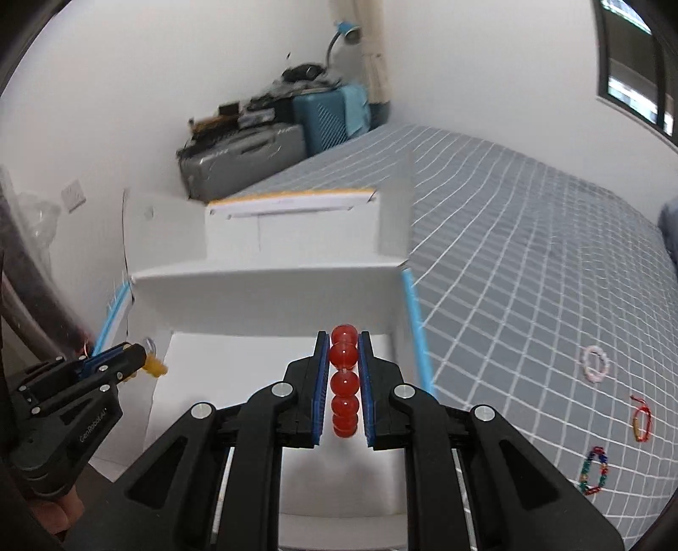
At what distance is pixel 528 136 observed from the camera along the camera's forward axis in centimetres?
75.6

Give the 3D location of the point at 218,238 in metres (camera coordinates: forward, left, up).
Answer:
(0.465, 0.251, 0.074)

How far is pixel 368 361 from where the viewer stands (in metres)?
0.098

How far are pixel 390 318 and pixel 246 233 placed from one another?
0.319 metres

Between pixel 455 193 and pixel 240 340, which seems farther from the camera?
pixel 455 193

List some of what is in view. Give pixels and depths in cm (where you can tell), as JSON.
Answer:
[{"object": "bed", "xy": [529, 237], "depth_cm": 50.8}, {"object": "red cord bracelet", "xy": [640, 419]}, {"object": "red bead bracelet", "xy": [344, 381]}, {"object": "white bracelet", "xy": [596, 364]}]

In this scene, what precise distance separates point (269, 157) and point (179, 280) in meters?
0.705

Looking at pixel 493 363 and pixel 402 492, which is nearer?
pixel 402 492

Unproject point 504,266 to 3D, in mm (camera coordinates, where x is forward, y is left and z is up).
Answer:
(432, -302, 18)

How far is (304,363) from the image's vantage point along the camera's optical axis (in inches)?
3.77

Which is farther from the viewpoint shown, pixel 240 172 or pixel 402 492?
pixel 240 172

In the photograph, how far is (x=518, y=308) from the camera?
0.354 m

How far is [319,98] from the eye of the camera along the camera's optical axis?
832mm

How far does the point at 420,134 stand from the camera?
38.05 inches

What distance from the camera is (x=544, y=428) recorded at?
0.205 metres

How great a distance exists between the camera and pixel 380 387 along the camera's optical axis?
84mm

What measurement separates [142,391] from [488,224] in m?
0.734

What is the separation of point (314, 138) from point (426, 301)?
0.827 metres
